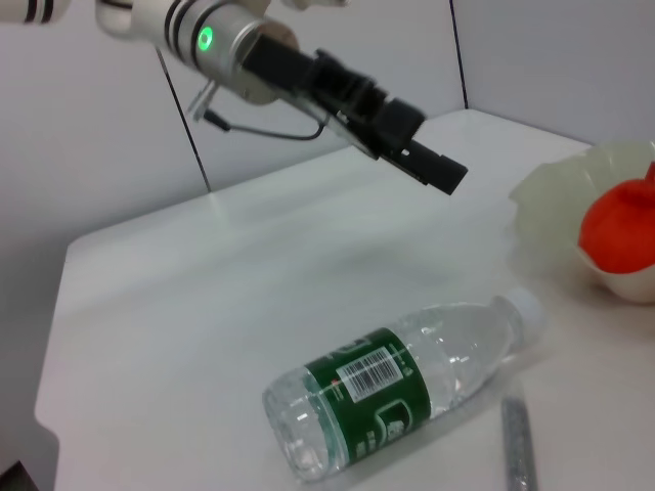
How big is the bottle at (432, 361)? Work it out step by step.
True size: about 17.8 cm
Endpoints: (277, 440), (542, 307)
Apparent size = sqrt((542 - 277)^2 + (440 - 307)^2) = 297 px
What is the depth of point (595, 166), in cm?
53.7
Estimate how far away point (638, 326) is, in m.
0.410
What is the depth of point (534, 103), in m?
0.777
